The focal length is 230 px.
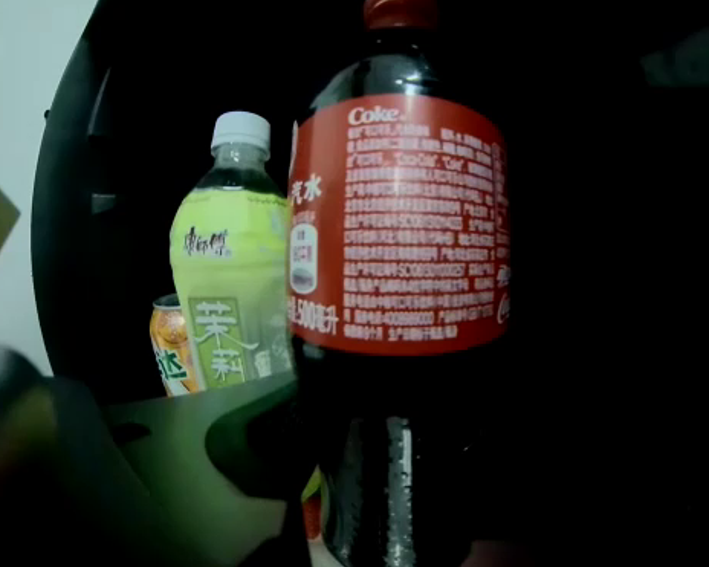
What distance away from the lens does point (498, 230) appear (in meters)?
0.08

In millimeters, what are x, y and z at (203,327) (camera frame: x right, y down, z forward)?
(-60, 18, 87)

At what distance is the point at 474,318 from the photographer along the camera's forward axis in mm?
77

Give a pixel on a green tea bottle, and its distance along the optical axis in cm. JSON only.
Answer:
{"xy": [229, 281], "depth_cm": 8.8}

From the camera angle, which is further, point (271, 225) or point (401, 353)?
point (271, 225)

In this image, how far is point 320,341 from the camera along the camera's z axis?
0.287ft

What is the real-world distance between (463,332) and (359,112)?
0.289ft

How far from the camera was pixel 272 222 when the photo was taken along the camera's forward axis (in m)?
0.10

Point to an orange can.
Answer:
(174,343)

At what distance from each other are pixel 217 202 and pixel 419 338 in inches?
3.73

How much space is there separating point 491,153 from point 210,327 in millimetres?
132

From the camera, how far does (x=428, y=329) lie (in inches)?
2.87

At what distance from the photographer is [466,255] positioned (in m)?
0.07

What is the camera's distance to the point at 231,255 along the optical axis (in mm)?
88

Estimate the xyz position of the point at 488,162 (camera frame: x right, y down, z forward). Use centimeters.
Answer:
(5.1, -4.7, 7.2)

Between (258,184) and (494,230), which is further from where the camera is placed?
(258,184)

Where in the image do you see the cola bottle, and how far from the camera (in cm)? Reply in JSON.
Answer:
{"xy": [398, 321], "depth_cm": 7.3}

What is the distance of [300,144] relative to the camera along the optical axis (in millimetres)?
88
